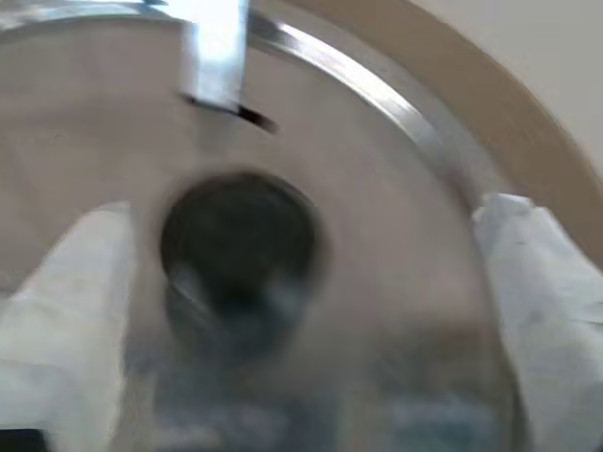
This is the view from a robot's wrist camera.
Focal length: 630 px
**Is pixel (x=322, y=0) at a shallower depth than pixel (x=224, y=185)? True or false?**
false

**I'm trying to tell which is farther from the camera, pixel (x=478, y=83) or pixel (x=291, y=422).**
pixel (x=478, y=83)

**Tell me the distance from the viewpoint to pixel (x=556, y=39). Give it in cm. Digits only.**
25.1

**What distance is pixel (x=297, y=246) from the camera at in cm? Digits only.**
16.3

**If I'm looking through this camera, how far away is pixel (x=497, y=157) in cm? Digits only.**
21.6

**How distant is pixel (x=224, y=185) from pixel (x=322, y=0) in cm? Digits only.**
10.5

**need distance pixel (x=291, y=422) to pixel (x=497, y=157)
Give it in cm. Digits only.**
11.3

